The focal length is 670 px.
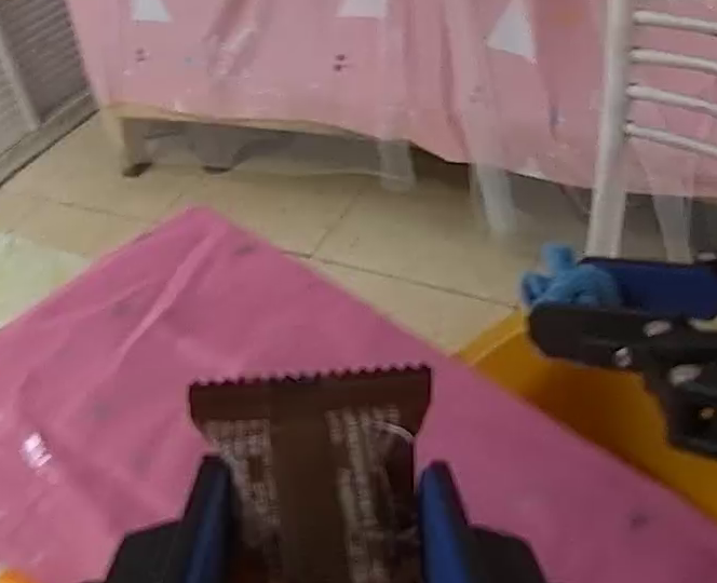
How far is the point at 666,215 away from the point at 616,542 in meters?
1.21

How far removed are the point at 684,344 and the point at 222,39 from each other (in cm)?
157.6

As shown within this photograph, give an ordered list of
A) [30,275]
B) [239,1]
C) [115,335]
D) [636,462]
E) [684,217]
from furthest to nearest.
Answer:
1. [30,275]
2. [239,1]
3. [684,217]
4. [636,462]
5. [115,335]

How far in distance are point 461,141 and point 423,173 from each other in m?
0.34

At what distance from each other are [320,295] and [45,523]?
0.556 ft

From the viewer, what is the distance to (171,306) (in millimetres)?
334

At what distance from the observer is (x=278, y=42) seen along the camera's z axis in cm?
148.8

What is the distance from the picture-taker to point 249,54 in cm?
153.3

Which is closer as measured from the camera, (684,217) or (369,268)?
(684,217)

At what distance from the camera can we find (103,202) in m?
1.91

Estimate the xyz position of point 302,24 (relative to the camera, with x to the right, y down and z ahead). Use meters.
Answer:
(-0.122, -0.616, 1.444)

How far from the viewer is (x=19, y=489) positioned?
0.26 metres

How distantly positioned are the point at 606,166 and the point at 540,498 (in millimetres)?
467

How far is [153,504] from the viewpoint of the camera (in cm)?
24.7

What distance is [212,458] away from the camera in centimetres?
11.1

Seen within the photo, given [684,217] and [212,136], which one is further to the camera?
[212,136]

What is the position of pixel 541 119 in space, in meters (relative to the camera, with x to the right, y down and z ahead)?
(0.374, -0.352, 1.294)

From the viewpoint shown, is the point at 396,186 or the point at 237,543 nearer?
the point at 237,543

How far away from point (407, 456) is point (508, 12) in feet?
4.21

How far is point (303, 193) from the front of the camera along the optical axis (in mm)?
1788

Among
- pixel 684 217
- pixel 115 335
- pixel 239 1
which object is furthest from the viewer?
pixel 239 1

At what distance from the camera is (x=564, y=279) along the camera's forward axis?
211 mm

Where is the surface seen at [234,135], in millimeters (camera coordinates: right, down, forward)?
(-360, -463, 1907)
